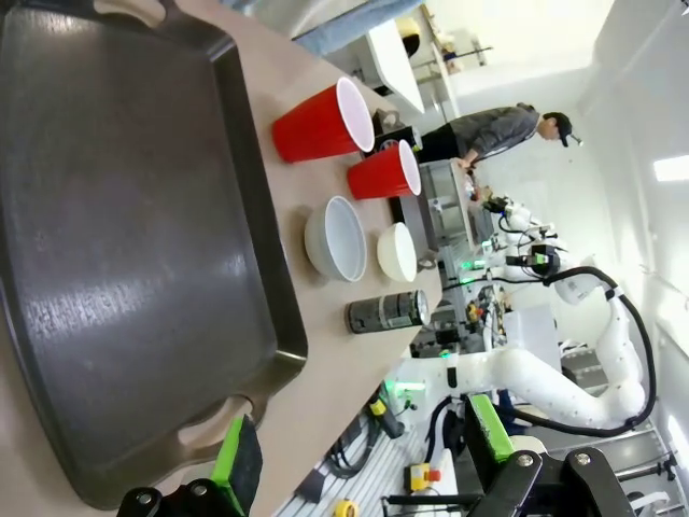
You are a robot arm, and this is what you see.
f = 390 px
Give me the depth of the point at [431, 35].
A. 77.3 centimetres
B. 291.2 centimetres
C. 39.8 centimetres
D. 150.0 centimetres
B.
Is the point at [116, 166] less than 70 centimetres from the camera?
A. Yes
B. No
A.
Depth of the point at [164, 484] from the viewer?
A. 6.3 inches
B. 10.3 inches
B.
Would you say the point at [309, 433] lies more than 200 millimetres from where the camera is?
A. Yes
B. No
A.
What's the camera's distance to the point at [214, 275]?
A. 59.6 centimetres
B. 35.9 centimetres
B.
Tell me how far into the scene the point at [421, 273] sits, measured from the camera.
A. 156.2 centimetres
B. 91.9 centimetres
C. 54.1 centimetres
B.
